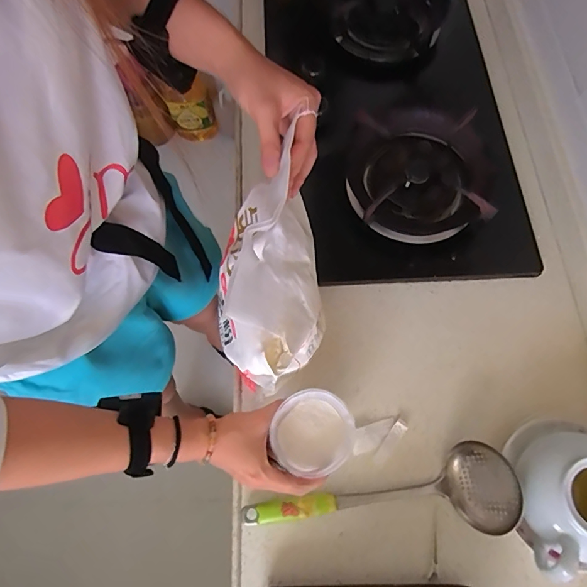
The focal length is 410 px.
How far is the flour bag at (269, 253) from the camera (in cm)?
39.8
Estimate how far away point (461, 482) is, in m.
0.491
